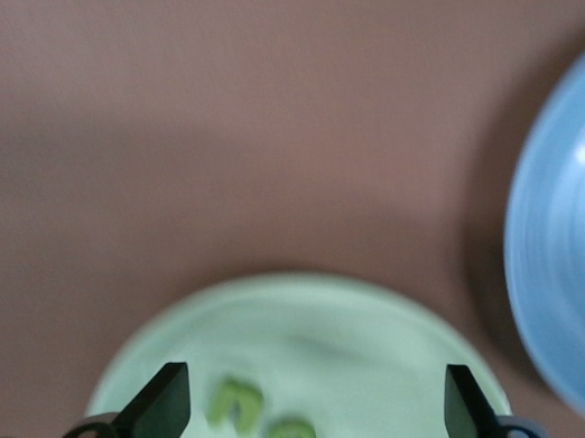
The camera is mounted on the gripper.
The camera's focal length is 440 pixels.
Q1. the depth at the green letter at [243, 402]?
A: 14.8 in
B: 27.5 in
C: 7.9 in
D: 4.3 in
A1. C

